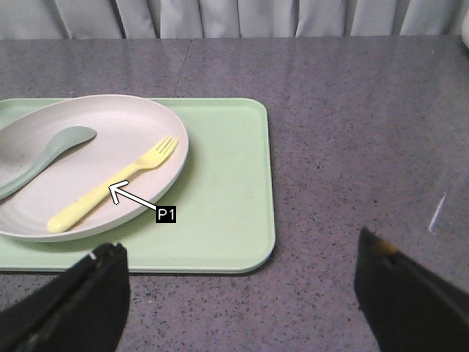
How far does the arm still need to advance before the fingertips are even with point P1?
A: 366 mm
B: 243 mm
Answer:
B: 243 mm
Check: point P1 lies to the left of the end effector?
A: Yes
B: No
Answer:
A: Yes
